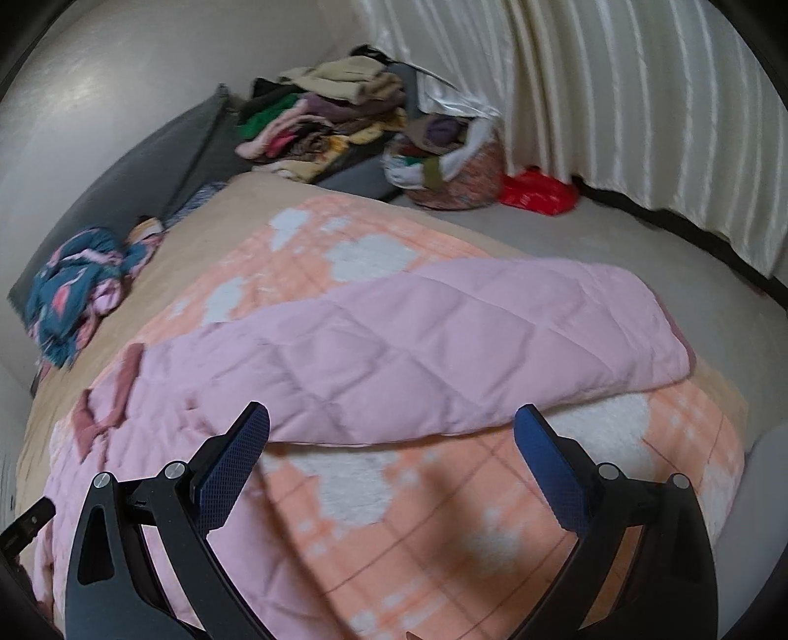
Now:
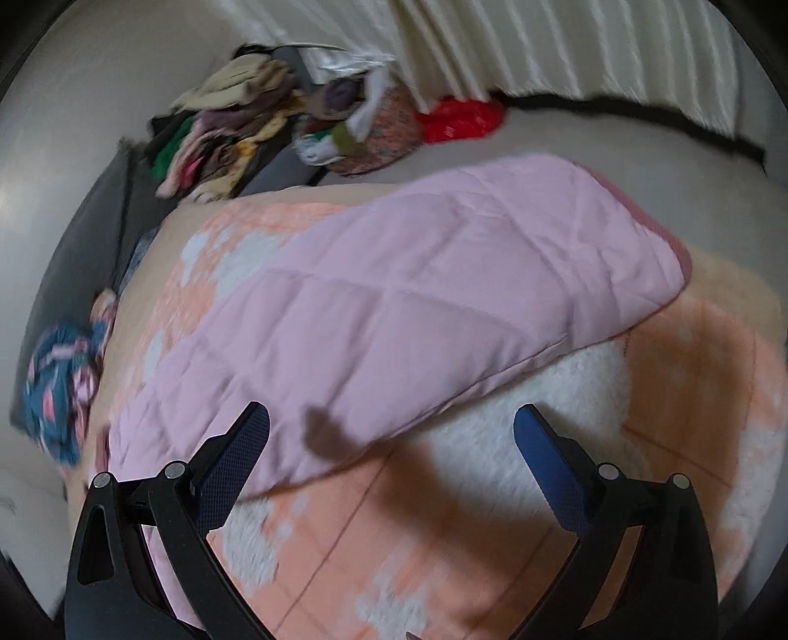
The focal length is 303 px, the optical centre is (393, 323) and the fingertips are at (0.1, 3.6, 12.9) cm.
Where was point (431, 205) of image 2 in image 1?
[569, 285]
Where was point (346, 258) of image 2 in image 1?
[506, 296]
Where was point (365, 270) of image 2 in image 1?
[526, 309]
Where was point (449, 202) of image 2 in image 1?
[578, 286]
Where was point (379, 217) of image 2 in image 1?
[529, 277]
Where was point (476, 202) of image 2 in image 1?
[591, 292]
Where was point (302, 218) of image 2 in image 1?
[441, 245]
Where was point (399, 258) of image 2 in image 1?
[548, 309]
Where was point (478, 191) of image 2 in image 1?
[593, 285]
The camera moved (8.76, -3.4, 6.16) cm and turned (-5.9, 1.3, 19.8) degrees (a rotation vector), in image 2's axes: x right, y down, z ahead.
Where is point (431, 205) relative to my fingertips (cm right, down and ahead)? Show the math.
Same point in image 1: (569, 285)
Lens distortion: too large to triangulate
Depth by eye ≈ 14.3 cm
Right of the camera ≈ 1.9 cm
Down from the camera ≈ -5.9 cm
From the fingertips = (right, down, depth) - fingertips = (1.9, -5.9, 14.3) - (0.1, 3.6, 12.9) = (1.8, -9.5, 1.4) cm
Is that point where the fingertips would close? no
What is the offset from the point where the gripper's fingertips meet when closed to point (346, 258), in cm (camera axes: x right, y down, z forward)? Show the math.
Same point in image 1: (506, 296)
Lens distortion: small
Without the rotation = (506, 296) rotated by (5.9, -1.3, -19.8) degrees = (479, 229)
Parallax in x = 479 - 346 = 133 px
Pixels from centre = 479 - 393 = 86 px
Depth = (focal length · move right - pixels from centre · move ahead) / parallax = (303 · 8.76 - 86 · 6.16) / 133 = (2654.28 - 529.76) / 133 = 2124.52 / 133 = 16.0 cm
Right of the camera = (x - centre x) · depth / focal length = (346 - 393) · 16.0 / 303 = -2.5 cm
Down from the camera = (y - centre y) · depth / focal length = (258 - 323) · 16.0 / 303 = -3.4 cm
From the fingertips = (right, down, depth) - fingertips = (-2.5, -3.4, 16.0) - (0.1, 3.6, 12.9) = (-2.6, -7.0, 3.1) cm
Is that point where the fingertips would close? no
